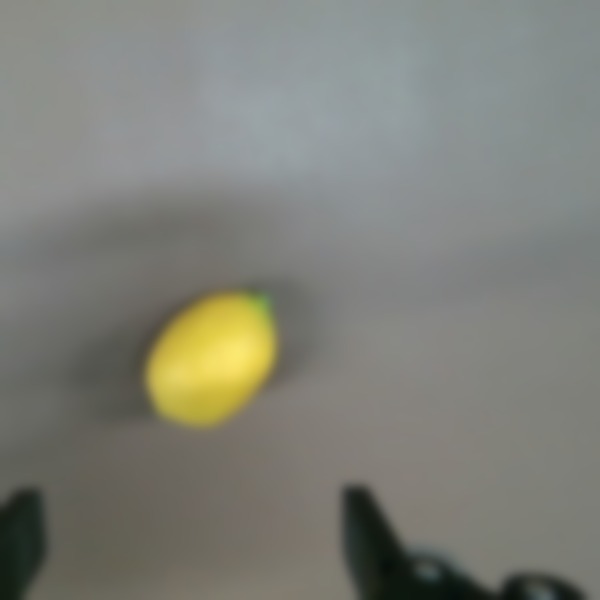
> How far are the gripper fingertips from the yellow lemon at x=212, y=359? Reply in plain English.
The distance from the fingertips to the yellow lemon at x=212, y=359 is 11.9 centimeters.
